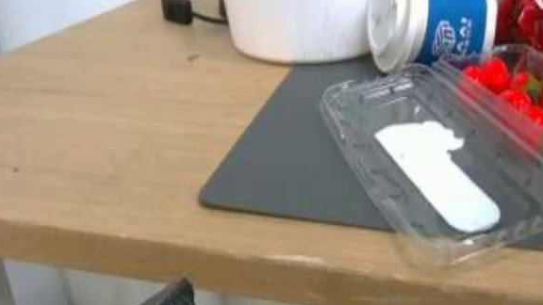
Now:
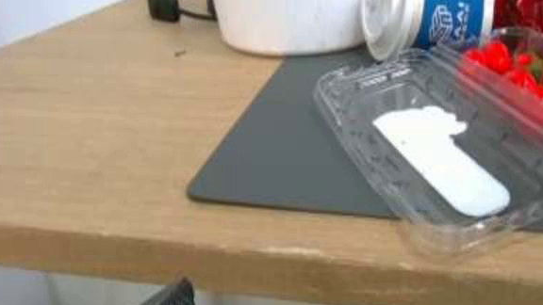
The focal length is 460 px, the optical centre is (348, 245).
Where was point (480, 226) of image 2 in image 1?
[469, 242]
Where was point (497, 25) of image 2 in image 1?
[498, 42]
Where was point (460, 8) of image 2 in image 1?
[463, 24]
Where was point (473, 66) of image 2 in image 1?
[472, 84]
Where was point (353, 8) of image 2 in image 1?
[359, 21]
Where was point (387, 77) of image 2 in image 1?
[391, 90]
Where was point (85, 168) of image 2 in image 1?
[103, 172]
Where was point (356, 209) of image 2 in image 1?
[356, 221]
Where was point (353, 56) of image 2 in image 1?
[359, 66]
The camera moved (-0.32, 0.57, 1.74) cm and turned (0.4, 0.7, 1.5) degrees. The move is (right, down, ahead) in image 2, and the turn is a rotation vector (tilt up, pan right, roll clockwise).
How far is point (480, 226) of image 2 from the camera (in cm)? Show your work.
Match in image 1: (469, 242)
Lens distortion: small
Without the rotation = (469, 242) rotated by (-0.4, -0.7, -1.5) degrees = (463, 242)
Shift in x = 463 - 480 = -17 px
Pixels from centre = 463 - 348 = 115 px
Depth = (focal length · move right - pixels from centre · move ahead) / shift = (460 · (-0.32) - 115 · 1.74) / (-17) = (-147.2 - 200.1) / (-17) = -347.3 / (-17) = 20.4 cm
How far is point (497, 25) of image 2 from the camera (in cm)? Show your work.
Match in image 1: (498, 42)
Lens distortion: small, but non-square pixels can throw off triangulation
Depth by eye ≈ 47.8 cm
